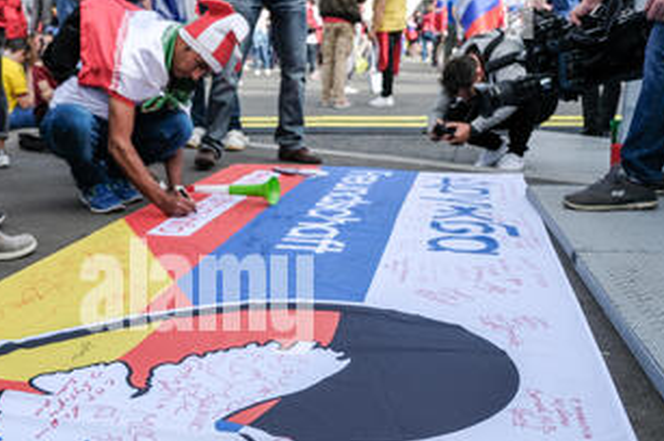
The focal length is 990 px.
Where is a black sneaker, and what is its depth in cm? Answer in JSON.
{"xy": [613, 195], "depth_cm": 328.4}
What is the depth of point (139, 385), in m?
2.192
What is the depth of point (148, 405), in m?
2.119
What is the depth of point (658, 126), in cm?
321.2
